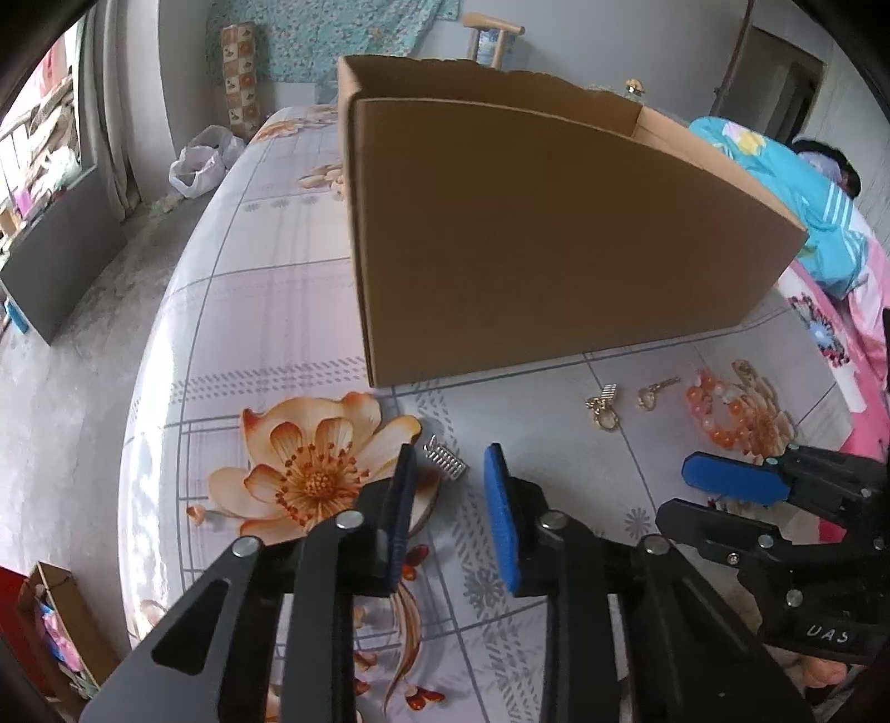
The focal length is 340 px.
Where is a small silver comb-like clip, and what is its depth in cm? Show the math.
Pixel: (440, 455)
Edges: (427, 442), (461, 474)
Apparent size = √((461 − 427)² + (474 − 442)²) = 47 px
Physical size ≈ 1.8 cm
Distance = focal length × physical size ÷ apparent size = 340 × 1.8 ÷ 47 = 13.0 cm
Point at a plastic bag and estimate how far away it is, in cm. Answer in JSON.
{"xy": [199, 169], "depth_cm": 98.4}
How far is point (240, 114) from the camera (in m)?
1.128
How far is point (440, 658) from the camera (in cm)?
8.9
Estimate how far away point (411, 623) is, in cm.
9.5
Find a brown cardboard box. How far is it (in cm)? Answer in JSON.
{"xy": [527, 217], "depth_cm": 8.5}
